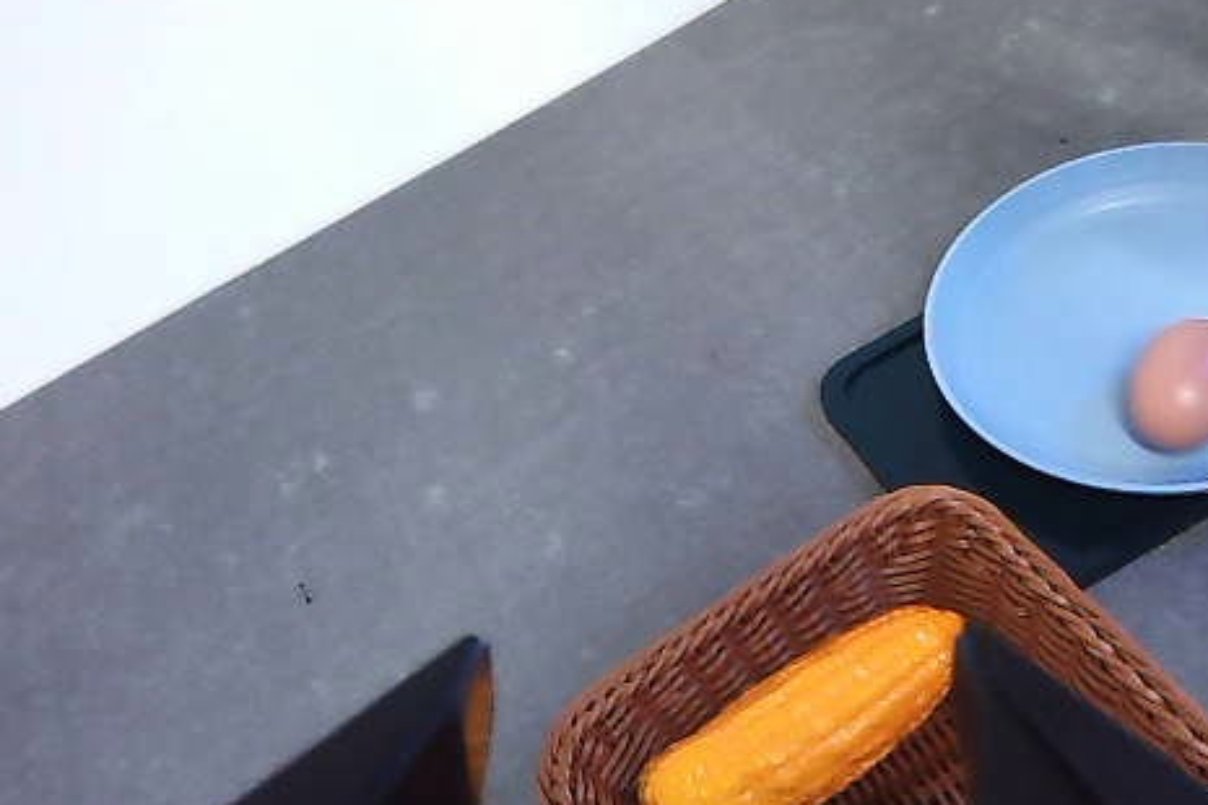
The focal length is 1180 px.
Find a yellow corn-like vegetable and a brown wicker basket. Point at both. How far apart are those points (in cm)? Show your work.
Yellow corn-like vegetable: at (824, 718), depth ≈ 42.0 cm
Brown wicker basket: at (933, 546), depth ≈ 46.2 cm
Difference across the image ≈ 7.1 cm
Depth difference = 46.2 - 42.0 = 4.2 cm
Total distance = sqrt(difference across the image^2 + depth difference^2) = sqrt(7.1^2 + 4.2^2) = 8.2 cm
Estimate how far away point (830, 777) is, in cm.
41.8
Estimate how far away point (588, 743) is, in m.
0.43
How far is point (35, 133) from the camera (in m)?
0.69
